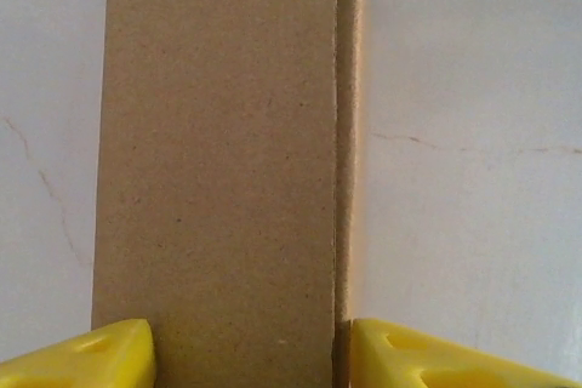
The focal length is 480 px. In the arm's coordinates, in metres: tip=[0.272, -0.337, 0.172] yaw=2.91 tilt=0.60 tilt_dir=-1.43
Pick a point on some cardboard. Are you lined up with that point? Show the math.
Cardboard: at (224, 192)
Going straight down, the gripper lands at: (251, 344)
Gap right in the picture: about -0.003 m
Gap up in the picture: about 0.029 m
Picture right, in the arm's axes = (cos(yaw), sin(yaw)) = (cos(2.91), sin(2.91)) = (-0.973, 0.230)
Picture up, in the arm's axes = (-sin(yaw), cos(yaw)) = (-0.230, -0.973)
Move = gap right * picture right + gap up * picture up = -0.003 * (-0.973, 0.230) + 0.029 * (-0.230, -0.973) = (-0.004, -0.029) m
Target = tip + move = (0.272, -0.337) + (-0.004, -0.029) = (0.268, -0.366) m
Length of the move = sqrt((-0.004)^2 + (-0.029)^2) = 0.029 m
Lined up (within 0.02 m)? 0.029 >= 0.02, so no
